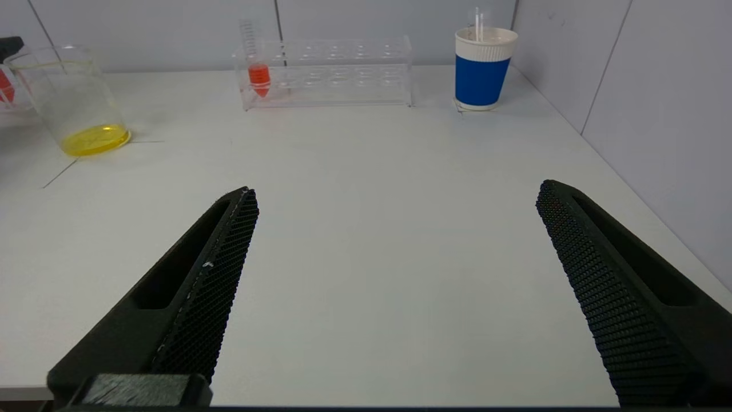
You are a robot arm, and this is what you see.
Of pixel column 414, row 71 and pixel column 247, row 263, the more remote from the camera is pixel column 414, row 71.
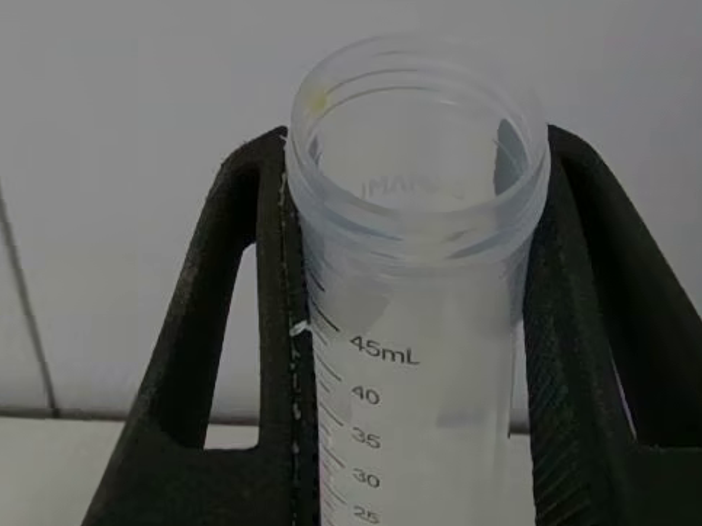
Of pixel column 243, row 483 and pixel column 0, row 339, the more remote from the camera is pixel column 0, row 339.
